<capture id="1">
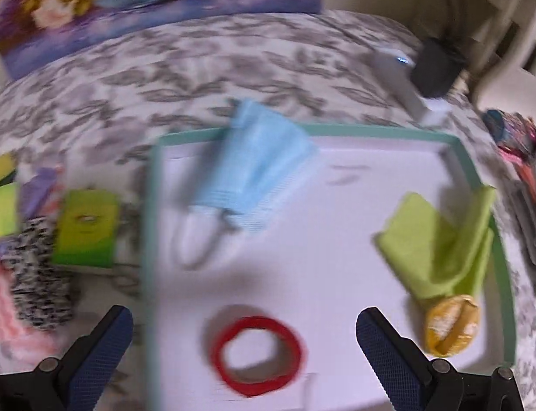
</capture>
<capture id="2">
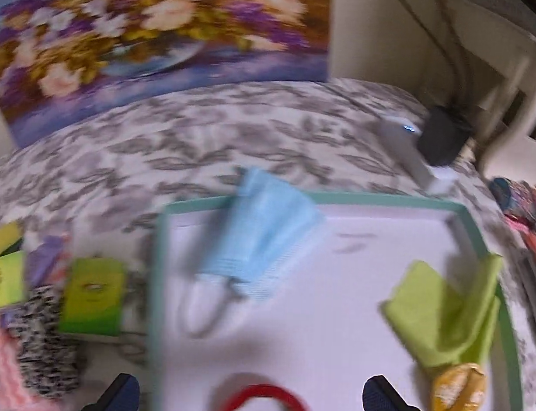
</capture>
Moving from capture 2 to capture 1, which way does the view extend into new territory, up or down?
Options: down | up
down

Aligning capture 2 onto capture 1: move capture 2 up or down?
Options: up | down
up

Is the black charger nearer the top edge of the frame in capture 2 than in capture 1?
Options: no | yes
no

